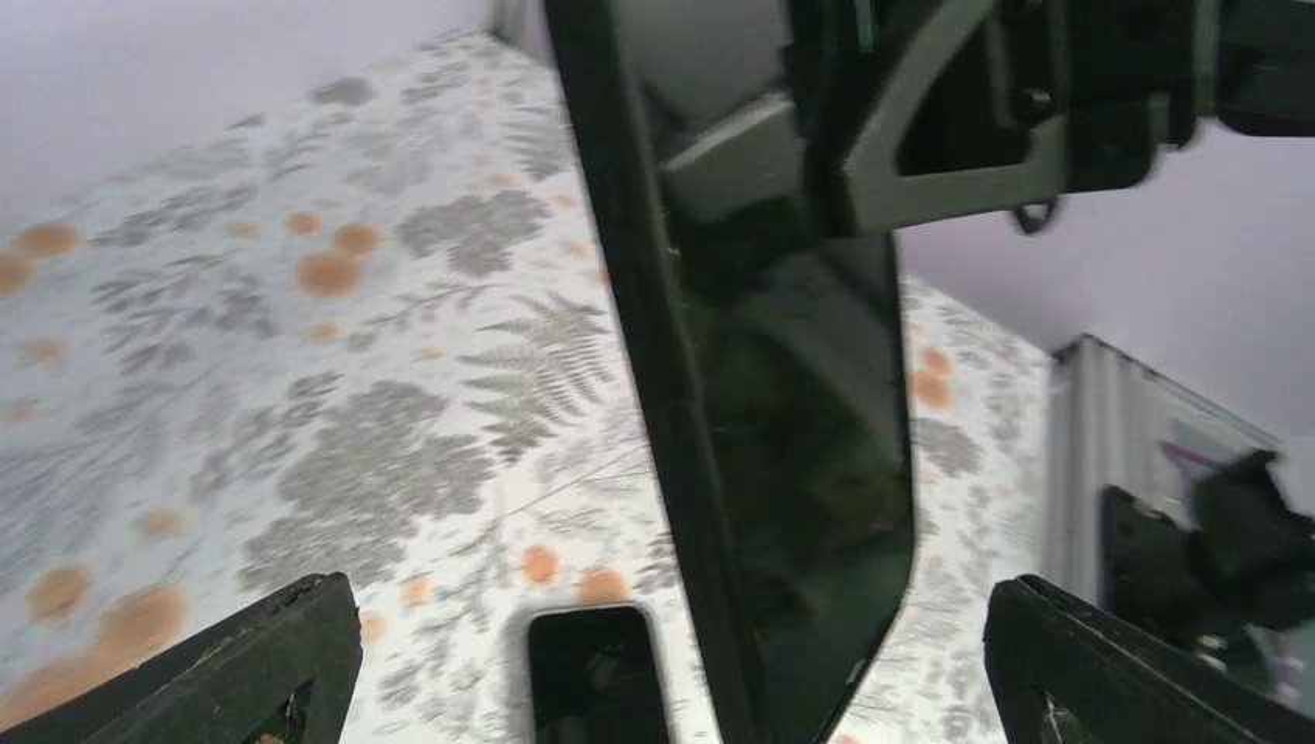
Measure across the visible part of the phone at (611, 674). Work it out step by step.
True size ≈ 6.8 cm
Endpoints: (530, 679), (660, 672)
Apparent size = √((660 − 530)² + (679 − 672)²) = 130 px
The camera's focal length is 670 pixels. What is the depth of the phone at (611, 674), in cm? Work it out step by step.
Distance = focal length × true size / apparent size = 670 × 6.8 / 130 = 35.0 cm
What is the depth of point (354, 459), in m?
0.387
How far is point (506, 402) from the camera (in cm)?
44.4
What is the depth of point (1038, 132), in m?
0.146
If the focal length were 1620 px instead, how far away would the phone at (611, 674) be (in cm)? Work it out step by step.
Distance = focal length × true size / apparent size = 1620 × 6.8 / 130 = 84.7 cm
